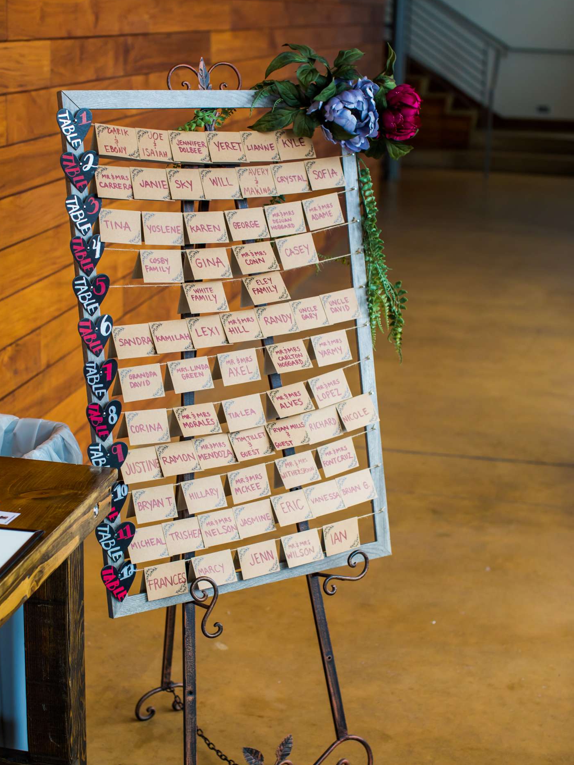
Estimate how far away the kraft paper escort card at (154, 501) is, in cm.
172.2
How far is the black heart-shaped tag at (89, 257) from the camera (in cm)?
159.8
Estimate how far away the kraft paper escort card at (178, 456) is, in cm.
172.3
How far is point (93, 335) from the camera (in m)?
1.625
